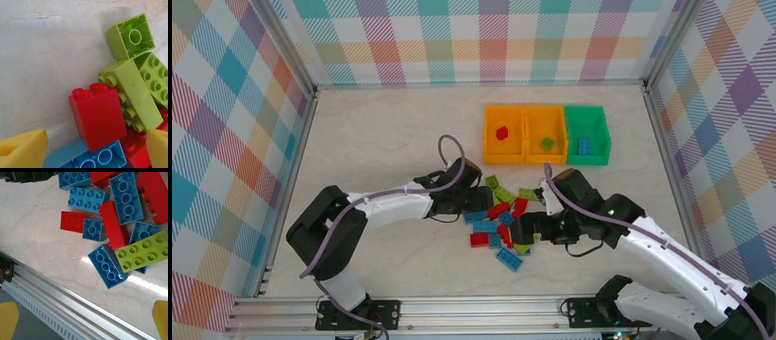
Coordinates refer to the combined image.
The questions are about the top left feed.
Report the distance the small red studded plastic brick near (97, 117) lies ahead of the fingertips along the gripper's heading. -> 1 cm.
